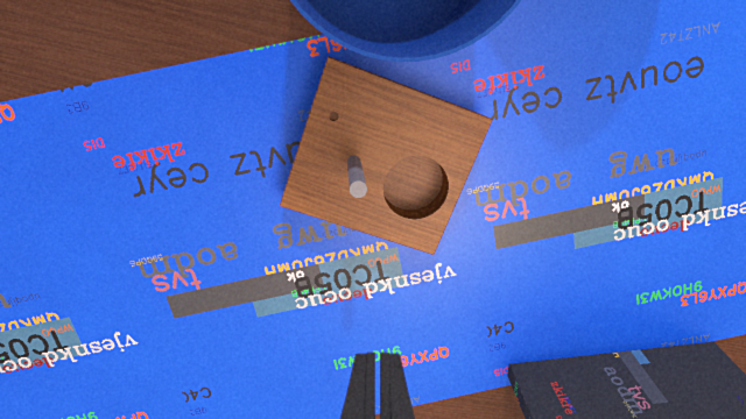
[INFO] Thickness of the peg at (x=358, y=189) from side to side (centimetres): 0.7
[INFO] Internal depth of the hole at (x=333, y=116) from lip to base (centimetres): 0.3
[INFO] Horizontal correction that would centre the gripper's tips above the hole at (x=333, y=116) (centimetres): 3.5
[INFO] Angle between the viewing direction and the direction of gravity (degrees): 19
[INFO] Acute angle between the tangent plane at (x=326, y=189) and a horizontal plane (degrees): 0
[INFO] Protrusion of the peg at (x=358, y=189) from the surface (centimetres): 4.6
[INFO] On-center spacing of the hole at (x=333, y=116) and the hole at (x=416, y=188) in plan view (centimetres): 5.2
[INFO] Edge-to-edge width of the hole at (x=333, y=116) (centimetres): 0.4
